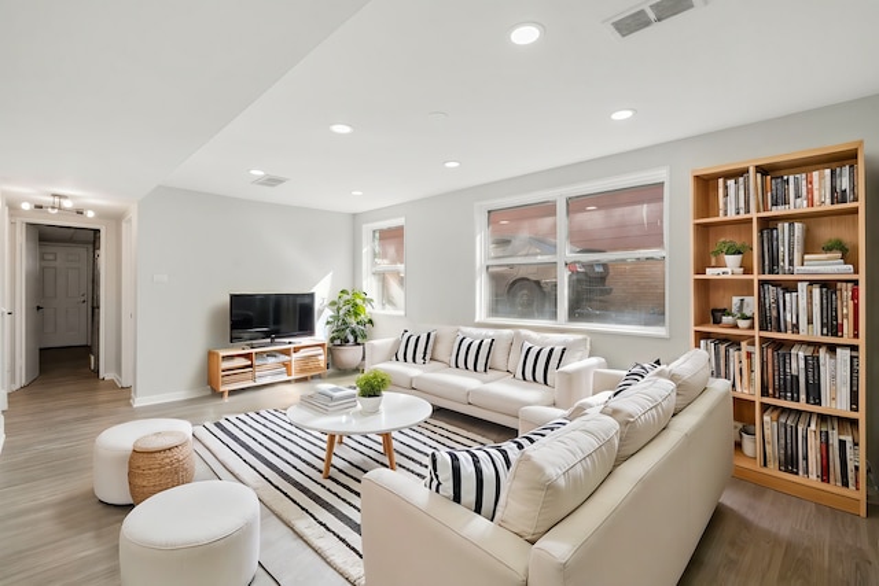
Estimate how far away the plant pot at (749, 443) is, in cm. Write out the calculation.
Edge pixels: (747, 425), (749, 457)
True size ≈ 22.3 cm
Size in pixels = √((749 - 747)² + (457 - 425)²) = 32 px
Focal length ≈ 420 px
Distance from the camera = focal length × true size / size in pixels = 420 × 22.3 / 32 = 292.7 cm
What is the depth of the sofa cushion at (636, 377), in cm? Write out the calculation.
Edge pixels: (610, 397), (659, 359)
True size ≈ 34.5 cm
Size in pixels = √((659 - 610)² + (397 - 359)²) = 62 px
Distance from the camera = focal length × true size / size in pixels = 420 × 34.5 / 62 = 233.7 cm
